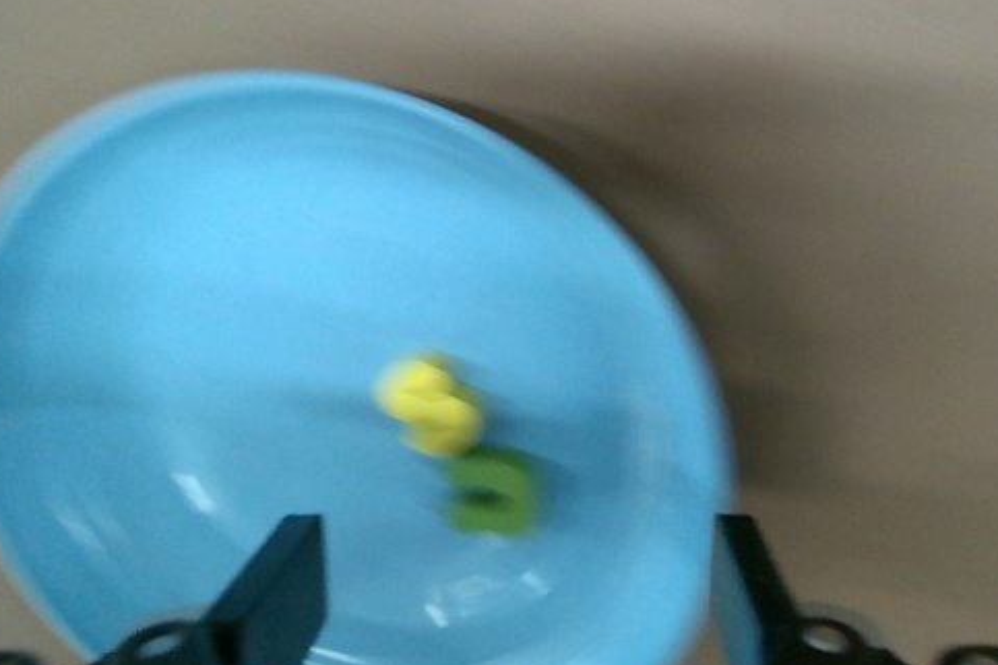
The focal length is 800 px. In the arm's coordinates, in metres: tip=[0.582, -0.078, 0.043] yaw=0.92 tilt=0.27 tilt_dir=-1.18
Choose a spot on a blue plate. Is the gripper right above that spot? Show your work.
Blue plate: pixel (189, 283)
Going straight down, the gripper lands at: (551, 435)
Gap right in the picture ≈ -0.093 m
Gap up in the picture ≈ 0.037 m
Picture right, in the arm's axes = (cos(yaw), sin(yaw)) = (cos(0.92), sin(0.92)) = (0.606, 0.796)
Picture up, in the arm's axes = (-sin(yaw), cos(yaw)) = (-0.796, 0.606)
Move = gap right × picture right + gap up × picture up = -0.093 × (0.606, 0.796) + 0.037 × (-0.796, 0.606) = (-0.086, -0.052) m
Target = tip + move = (0.582, -0.078) + (-0.086, -0.052) = (0.496, -0.130) m
Length of the move = √((-0.086)² + (-0.052)²) = 0.100 m
Lined up (within 0.02 m)? 0.100 ≥ 0.02, so no
